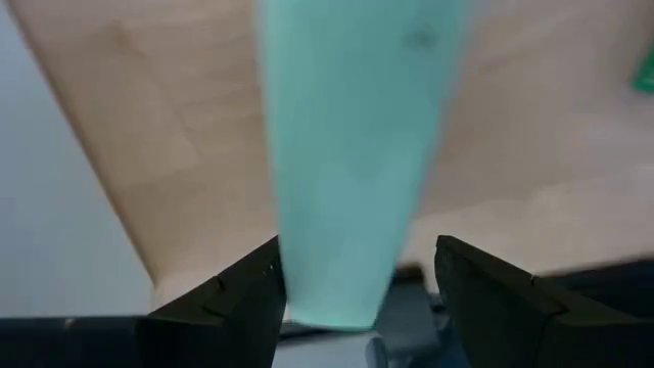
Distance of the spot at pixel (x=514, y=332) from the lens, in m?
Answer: 0.067
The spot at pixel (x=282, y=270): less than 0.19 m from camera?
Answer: yes
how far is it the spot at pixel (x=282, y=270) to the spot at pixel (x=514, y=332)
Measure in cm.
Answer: 5.7
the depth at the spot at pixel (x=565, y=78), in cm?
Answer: 9.5
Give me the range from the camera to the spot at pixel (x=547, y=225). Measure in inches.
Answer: 4.8
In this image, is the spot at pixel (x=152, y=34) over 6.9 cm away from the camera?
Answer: yes
